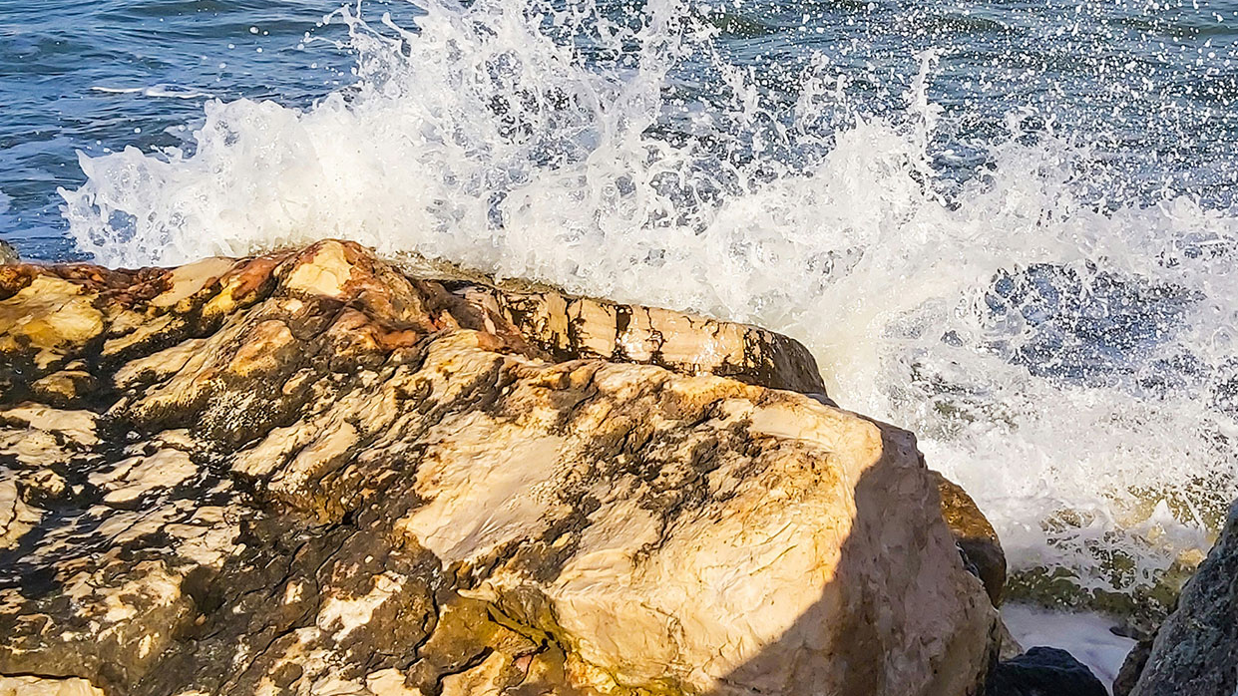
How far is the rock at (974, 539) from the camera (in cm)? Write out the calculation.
Opposite edges: (934, 472), (1000, 600)
True span ≈ 40.2 cm
Span in pixels = √((1000 − 934)² + (600 − 472)²) = 144 px
Focal length ≈ 1250 px
Depth = focal length × true span / span in pixels = 1250 × 40.2 / 144 = 349.0 cm
